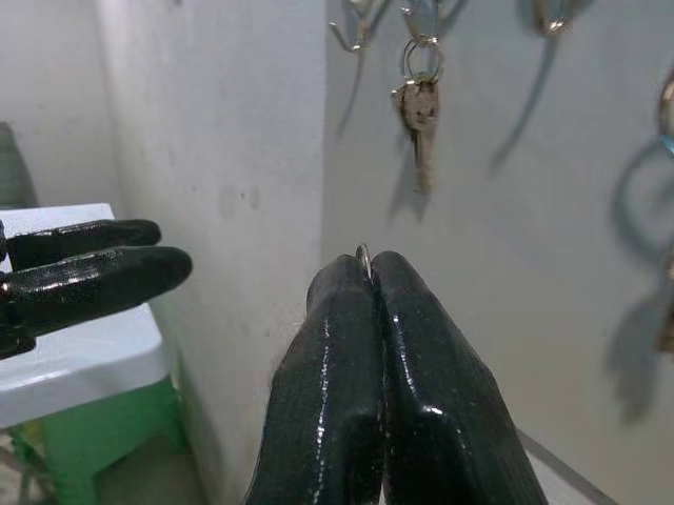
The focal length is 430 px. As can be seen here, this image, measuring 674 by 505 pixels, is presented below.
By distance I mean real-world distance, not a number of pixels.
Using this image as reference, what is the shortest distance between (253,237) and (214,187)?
146 mm

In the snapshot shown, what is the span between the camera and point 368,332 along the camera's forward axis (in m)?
0.068

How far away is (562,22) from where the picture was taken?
13.1cm

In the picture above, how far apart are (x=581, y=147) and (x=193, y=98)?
561 mm

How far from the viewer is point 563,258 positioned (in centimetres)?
14.4

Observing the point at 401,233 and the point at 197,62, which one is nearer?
the point at 401,233

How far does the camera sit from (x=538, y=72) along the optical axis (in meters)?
0.141

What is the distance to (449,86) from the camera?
0.175 m

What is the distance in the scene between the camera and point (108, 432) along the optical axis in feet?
2.861

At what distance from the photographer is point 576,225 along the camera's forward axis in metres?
0.139

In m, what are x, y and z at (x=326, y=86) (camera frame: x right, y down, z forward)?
(-0.007, -0.102, 0.270)

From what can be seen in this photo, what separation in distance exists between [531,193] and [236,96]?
355 mm

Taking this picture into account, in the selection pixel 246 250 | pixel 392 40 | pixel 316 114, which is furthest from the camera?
pixel 246 250

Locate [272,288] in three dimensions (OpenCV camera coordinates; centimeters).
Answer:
(-6.6, 4.1, 43.1)

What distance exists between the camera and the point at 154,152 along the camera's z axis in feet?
3.146

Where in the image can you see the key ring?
[364,258]

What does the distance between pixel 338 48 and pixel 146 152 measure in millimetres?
956

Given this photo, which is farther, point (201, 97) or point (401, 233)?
point (201, 97)
